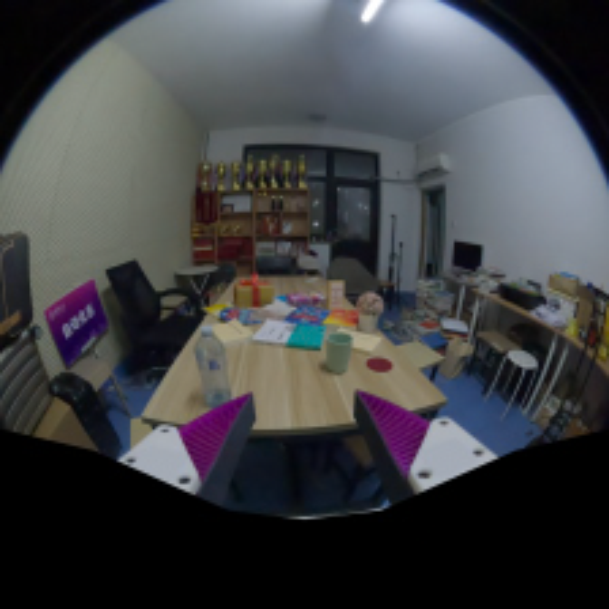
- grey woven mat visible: No
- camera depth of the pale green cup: 0.69 metres
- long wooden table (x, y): (273,390)
